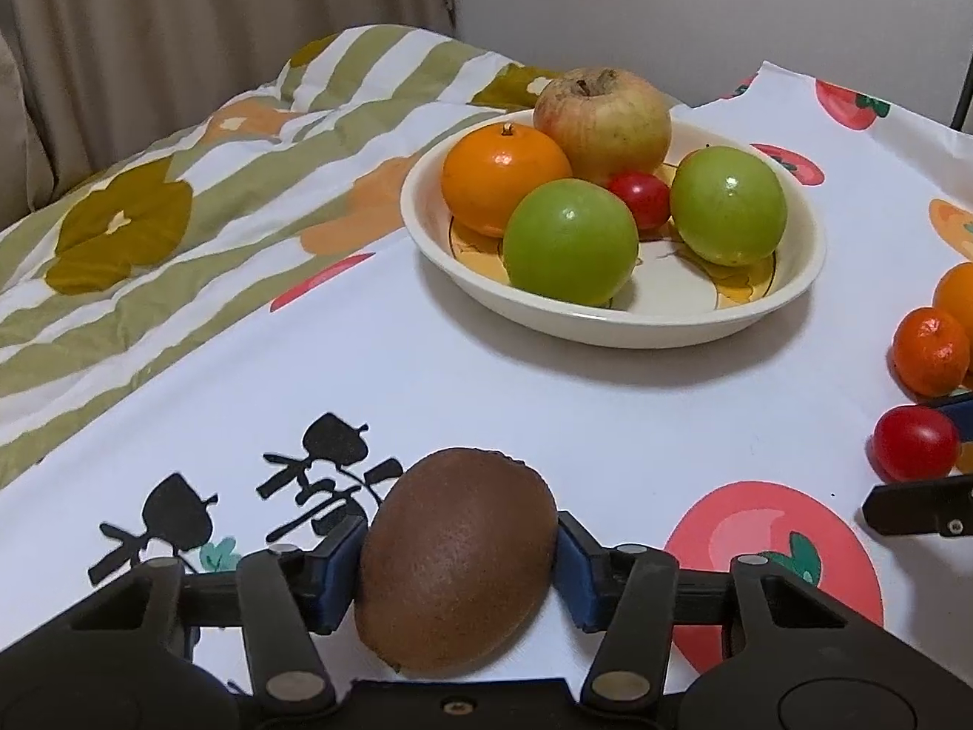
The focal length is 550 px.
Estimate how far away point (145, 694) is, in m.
0.053
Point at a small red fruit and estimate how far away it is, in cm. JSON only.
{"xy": [644, 194], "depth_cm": 23.2}
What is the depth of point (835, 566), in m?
0.143
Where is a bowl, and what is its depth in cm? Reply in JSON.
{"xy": [678, 300], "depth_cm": 21.7}
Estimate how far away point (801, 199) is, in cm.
21.5
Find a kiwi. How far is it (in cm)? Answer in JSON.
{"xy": [456, 561], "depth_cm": 12.0}
